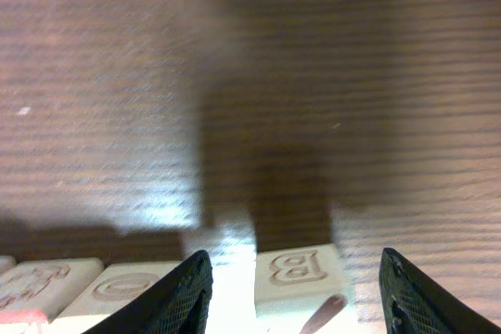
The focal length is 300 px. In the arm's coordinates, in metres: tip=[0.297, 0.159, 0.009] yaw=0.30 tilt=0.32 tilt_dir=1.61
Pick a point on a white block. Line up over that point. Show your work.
White block: at (304, 298)
Spot straight below the gripper: (289, 276)
Gap right in the picture ≈ 0.004 m
Gap up in the picture ≈ -0.003 m
Picture right, in the arm's axes = (cos(yaw), sin(yaw)) = (cos(0.30), sin(0.30)) = (0.955, 0.296)
Picture up, in the arm's axes = (-sin(yaw), cos(yaw)) = (-0.296, 0.955)
Move = gap right × picture right + gap up × picture up = 0.004 × (0.955, 0.296) + (-0.003) × (-0.296, 0.955) = (0.005, -0.002) m
Goal = tip + move = (0.297, 0.159) + (0.005, -0.002) = (0.302, 0.157) m
Distance to move = √(0.005² + (-0.002)²) = 0.005 m
Already lined up (within 0.02 m)? 0.005 < 0.02, so yes
